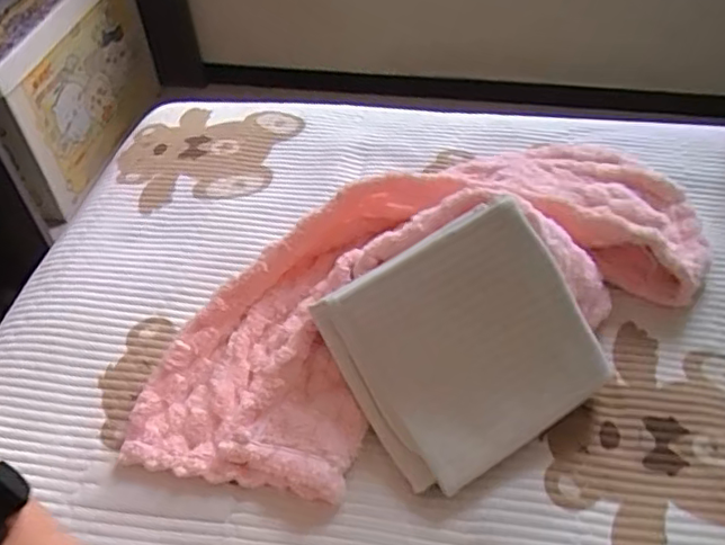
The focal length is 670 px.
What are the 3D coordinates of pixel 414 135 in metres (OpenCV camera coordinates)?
(0.068, -0.178, 0.867)

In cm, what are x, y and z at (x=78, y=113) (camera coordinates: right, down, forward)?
(-61.6, -34.5, 144.6)

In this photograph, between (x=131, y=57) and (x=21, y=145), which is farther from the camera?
(x=131, y=57)

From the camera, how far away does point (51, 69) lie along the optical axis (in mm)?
1328

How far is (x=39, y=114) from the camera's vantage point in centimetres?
134.2

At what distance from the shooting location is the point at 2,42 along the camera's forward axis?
125.2cm

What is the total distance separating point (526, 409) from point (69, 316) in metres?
0.455

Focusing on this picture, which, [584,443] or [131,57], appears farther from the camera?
[131,57]

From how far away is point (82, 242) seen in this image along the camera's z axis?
73.7cm

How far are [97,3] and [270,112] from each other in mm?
782

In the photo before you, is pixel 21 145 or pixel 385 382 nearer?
pixel 385 382

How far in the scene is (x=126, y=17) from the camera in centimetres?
151.4

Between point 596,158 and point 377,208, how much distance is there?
0.274 m

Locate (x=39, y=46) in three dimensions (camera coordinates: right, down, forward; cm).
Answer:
(-63.0, -44.1, 130.4)

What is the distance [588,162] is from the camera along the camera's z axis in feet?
2.541

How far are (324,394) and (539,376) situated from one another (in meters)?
0.182

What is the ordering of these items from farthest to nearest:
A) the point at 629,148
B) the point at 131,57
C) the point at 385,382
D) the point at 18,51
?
the point at 131,57
the point at 18,51
the point at 629,148
the point at 385,382

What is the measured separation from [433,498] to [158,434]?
23.4cm

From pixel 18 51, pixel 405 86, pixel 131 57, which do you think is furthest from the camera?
pixel 405 86

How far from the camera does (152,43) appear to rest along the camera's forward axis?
163.9 cm

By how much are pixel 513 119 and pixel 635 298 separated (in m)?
0.313

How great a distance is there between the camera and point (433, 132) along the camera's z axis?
0.868 meters

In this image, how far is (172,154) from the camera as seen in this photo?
83.3 cm
